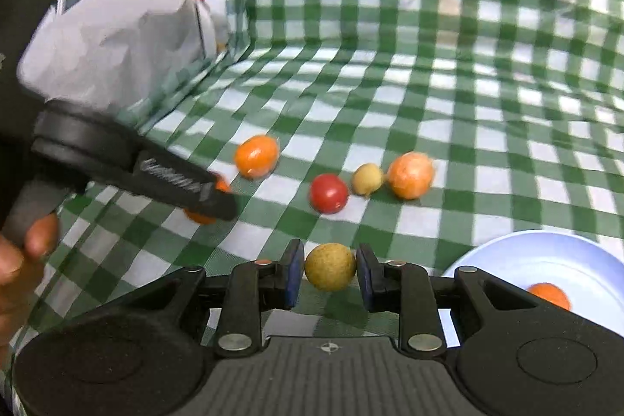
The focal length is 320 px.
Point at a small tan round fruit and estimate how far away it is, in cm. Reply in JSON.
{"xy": [329, 264], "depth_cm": 12.5}
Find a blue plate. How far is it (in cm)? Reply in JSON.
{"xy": [588, 266], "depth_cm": 17.4}
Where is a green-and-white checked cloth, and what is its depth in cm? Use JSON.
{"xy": [497, 30], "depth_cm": 40.6}
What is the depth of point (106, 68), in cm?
30.5
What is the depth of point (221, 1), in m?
0.46
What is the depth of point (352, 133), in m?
0.33
